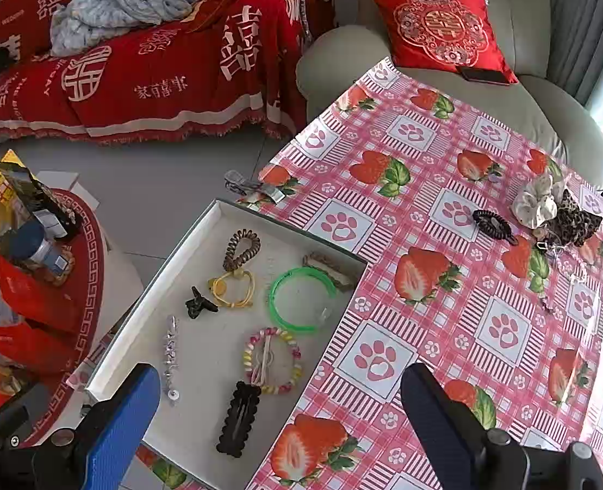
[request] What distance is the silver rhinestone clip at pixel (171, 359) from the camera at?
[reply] 33.9 cm
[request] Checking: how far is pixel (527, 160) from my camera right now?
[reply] 51.7 cm
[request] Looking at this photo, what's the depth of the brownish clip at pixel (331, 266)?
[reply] 40.0 cm
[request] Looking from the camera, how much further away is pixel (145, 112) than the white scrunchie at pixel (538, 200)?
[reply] 69.6 cm
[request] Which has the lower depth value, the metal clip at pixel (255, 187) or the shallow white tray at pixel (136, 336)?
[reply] The shallow white tray
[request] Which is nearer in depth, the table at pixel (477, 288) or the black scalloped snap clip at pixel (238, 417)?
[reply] The black scalloped snap clip
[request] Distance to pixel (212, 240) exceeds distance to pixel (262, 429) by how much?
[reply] 11.8 cm
